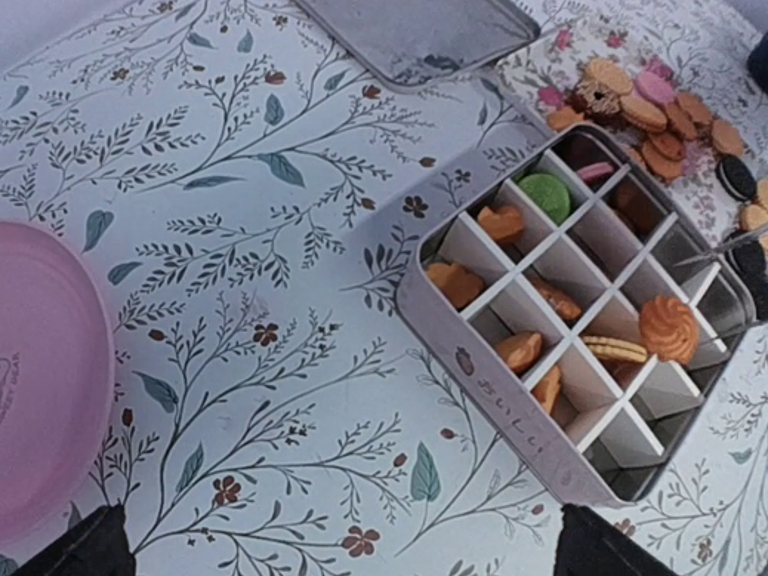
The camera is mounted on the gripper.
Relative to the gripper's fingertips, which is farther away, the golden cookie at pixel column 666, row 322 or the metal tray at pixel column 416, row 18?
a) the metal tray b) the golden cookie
a

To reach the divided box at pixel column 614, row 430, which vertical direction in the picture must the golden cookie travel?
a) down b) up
a

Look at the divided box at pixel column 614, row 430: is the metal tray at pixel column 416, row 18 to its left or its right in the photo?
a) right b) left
b

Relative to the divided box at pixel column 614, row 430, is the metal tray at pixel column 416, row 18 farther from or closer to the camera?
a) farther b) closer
a

